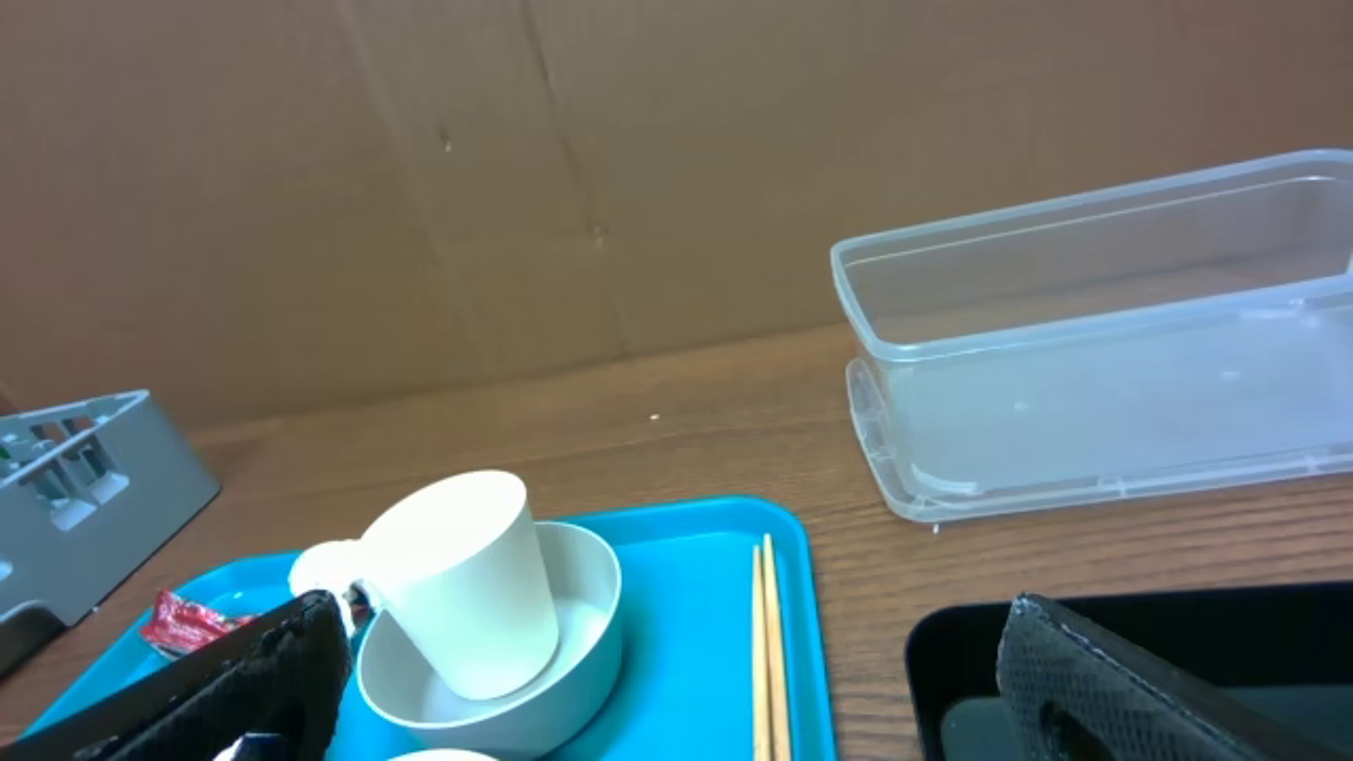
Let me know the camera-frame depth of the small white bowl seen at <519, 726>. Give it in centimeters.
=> 26.8 cm.
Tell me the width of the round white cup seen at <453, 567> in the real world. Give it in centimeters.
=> 6.7 cm.
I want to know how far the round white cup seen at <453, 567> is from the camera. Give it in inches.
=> 10.7 in.
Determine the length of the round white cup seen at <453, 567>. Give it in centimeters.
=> 10.2 cm.
